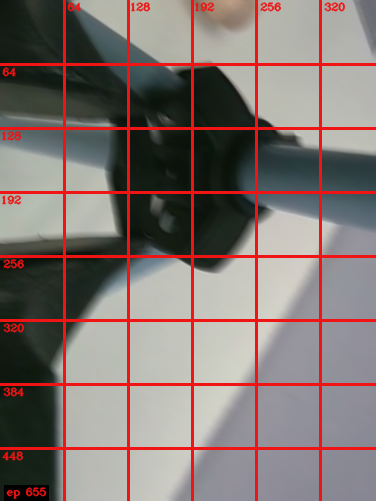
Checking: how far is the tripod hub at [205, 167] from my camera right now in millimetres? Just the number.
138
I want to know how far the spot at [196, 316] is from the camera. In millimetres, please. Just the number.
539
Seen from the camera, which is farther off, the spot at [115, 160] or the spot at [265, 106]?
spot at [265, 106]
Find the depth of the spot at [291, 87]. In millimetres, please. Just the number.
554
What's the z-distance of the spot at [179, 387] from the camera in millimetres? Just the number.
548
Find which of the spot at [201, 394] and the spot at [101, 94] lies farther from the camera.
spot at [201, 394]
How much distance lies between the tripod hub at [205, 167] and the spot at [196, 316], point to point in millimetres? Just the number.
413
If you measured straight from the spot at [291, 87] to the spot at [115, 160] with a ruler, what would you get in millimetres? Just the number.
473
